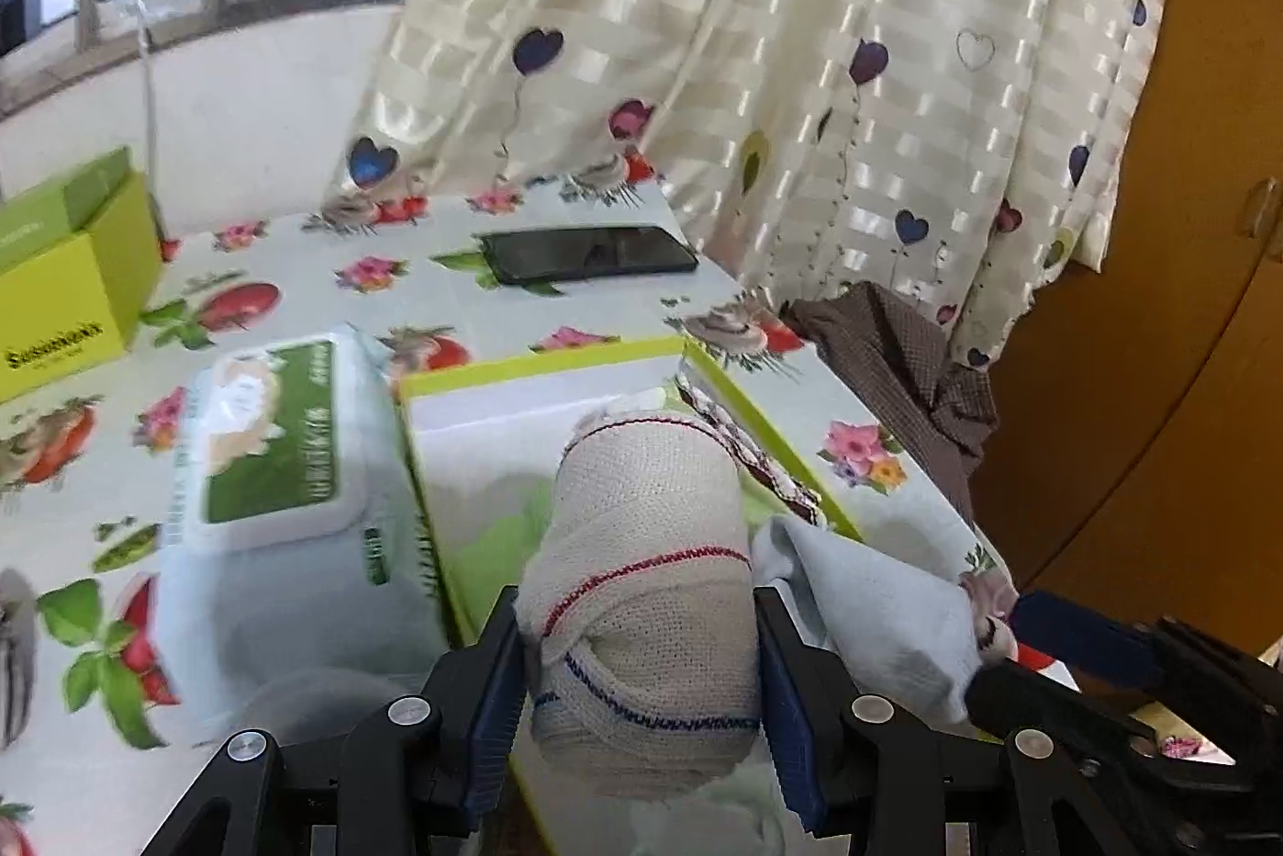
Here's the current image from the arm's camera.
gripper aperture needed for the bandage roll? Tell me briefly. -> 1.8 inches, roughly.
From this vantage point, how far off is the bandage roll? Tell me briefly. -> 3.8 inches or so.
